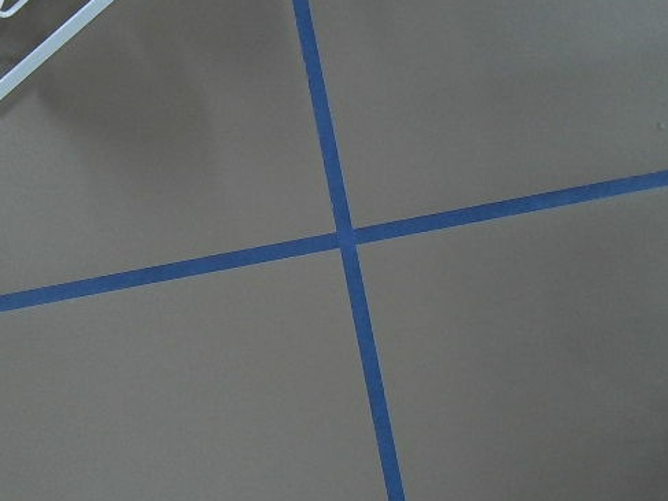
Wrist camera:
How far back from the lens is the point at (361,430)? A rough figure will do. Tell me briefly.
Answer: Looking through the camera, the point at (361,430) is about 38 cm away.
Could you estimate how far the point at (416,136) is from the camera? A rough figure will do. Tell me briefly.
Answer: Along the camera's viewing axis, the point at (416,136) is 40 cm out.
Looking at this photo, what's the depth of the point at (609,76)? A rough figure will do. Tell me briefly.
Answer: The distance between the lens and the point at (609,76) is 40 cm.
